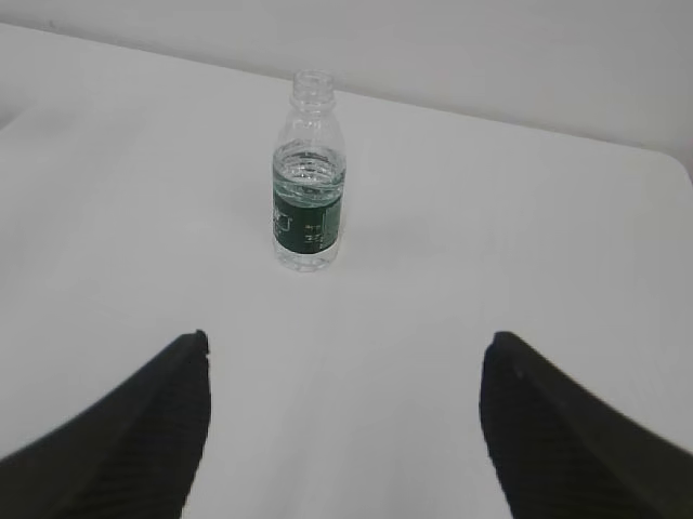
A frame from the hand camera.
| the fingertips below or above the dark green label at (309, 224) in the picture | Below |
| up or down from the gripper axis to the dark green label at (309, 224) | Down |
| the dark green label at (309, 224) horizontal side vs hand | Left |
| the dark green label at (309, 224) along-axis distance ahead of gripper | 0.300 meters |
